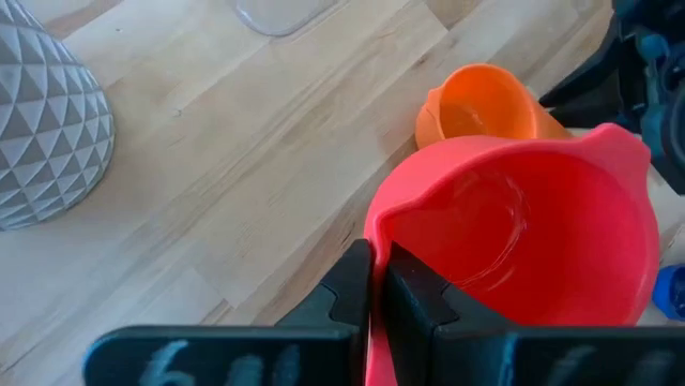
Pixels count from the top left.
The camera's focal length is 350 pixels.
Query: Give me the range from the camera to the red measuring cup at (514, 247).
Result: roughly 13.8 cm
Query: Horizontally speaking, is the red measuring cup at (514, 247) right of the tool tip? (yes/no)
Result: yes
